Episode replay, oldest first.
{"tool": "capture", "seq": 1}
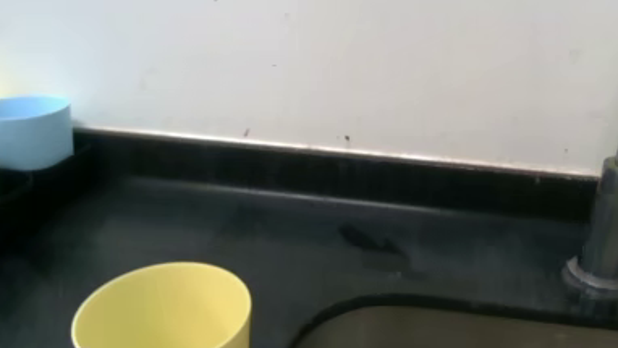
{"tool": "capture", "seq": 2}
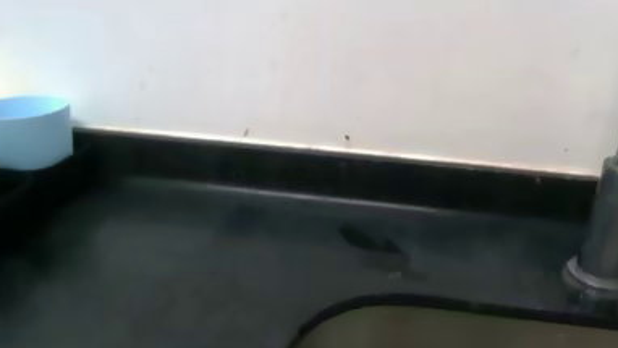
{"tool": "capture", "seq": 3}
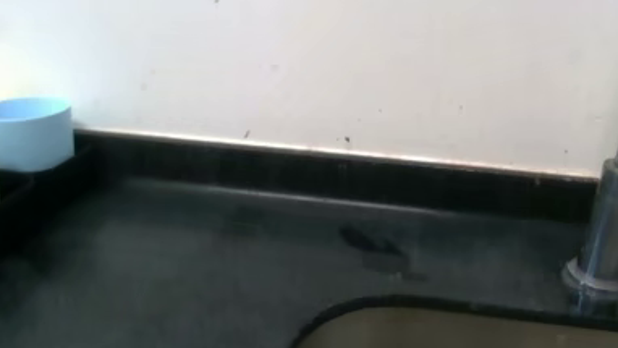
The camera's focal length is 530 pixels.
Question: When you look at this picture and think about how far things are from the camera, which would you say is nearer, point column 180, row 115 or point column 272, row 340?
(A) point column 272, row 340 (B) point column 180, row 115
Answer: (A) point column 272, row 340

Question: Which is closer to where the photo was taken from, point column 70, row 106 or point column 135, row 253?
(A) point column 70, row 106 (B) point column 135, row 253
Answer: (B) point column 135, row 253

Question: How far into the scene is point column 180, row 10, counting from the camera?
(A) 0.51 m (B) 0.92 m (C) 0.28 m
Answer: (A) 0.51 m

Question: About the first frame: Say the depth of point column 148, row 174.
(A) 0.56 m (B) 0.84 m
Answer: (A) 0.56 m

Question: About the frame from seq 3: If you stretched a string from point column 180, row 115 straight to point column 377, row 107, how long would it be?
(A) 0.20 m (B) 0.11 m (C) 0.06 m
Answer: (A) 0.20 m

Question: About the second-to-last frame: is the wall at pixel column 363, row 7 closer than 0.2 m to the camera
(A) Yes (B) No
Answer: (B) No

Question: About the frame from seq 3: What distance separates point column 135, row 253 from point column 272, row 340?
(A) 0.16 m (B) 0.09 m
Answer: (A) 0.16 m

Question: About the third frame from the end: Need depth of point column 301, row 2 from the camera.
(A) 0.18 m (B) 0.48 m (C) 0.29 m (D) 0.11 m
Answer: (B) 0.48 m

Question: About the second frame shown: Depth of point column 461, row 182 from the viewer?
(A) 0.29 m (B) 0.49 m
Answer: (B) 0.49 m

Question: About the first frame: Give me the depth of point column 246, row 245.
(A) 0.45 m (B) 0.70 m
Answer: (A) 0.45 m

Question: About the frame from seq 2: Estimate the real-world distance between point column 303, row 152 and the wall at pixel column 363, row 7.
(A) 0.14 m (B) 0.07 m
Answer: (A) 0.14 m

